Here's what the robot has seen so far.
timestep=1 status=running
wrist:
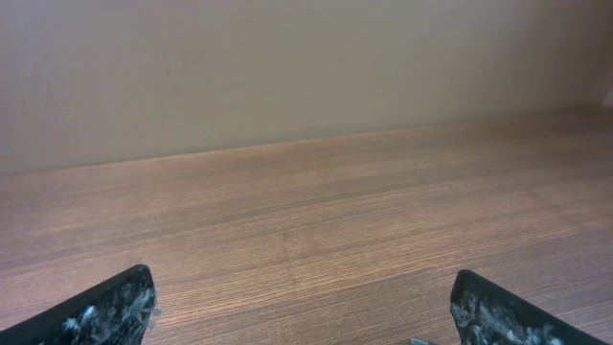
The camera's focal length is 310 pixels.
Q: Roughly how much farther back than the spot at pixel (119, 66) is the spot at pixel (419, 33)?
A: about 109 mm
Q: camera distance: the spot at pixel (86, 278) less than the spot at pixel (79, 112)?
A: yes
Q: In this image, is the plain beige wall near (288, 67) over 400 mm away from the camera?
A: yes
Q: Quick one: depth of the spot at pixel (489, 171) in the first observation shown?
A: about 522 mm
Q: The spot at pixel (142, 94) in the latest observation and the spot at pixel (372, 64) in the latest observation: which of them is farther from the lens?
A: the spot at pixel (372, 64) in the latest observation
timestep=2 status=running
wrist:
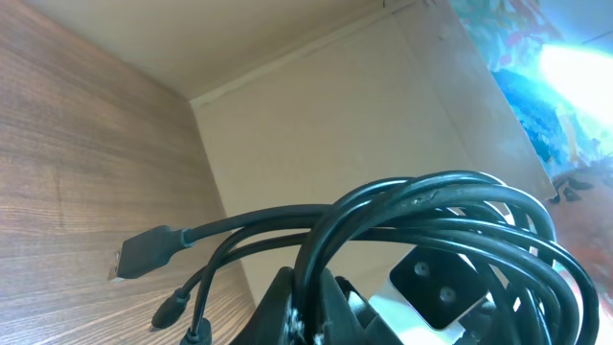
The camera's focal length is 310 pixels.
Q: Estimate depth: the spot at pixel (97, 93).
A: about 576 mm
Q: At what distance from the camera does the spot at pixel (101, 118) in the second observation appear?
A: about 562 mm
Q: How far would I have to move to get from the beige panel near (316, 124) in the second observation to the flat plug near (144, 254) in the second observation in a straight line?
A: about 772 mm
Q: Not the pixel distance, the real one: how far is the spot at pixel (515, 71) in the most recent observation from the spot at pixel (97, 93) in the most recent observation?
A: about 2770 mm
